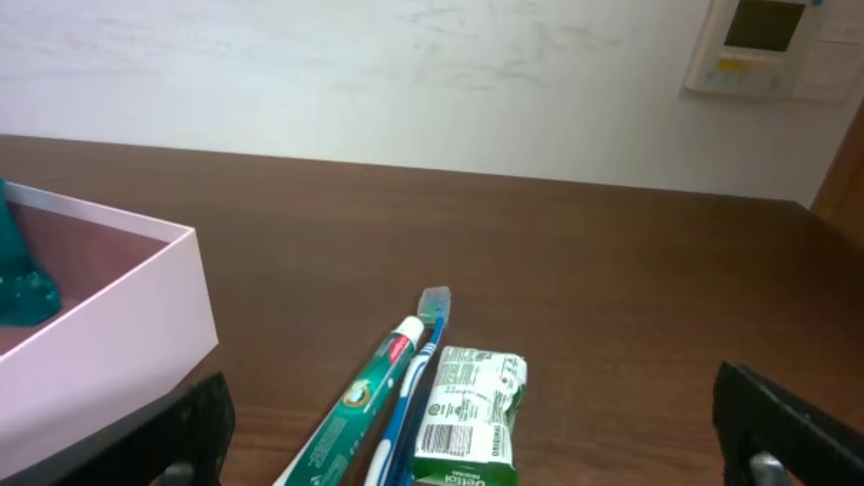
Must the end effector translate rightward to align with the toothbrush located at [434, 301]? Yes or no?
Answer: No
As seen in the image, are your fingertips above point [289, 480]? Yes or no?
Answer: Yes
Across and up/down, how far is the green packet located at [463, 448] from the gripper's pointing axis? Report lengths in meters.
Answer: 0.004 m right and 0.129 m down
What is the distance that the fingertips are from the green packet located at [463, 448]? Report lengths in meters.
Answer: 0.161 m
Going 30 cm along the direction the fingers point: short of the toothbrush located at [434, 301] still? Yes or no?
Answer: No
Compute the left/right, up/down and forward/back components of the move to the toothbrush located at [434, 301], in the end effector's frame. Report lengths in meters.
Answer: 0.017 m left, 0.133 m down and 0.235 m forward
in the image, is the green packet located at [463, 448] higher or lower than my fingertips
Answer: Lower
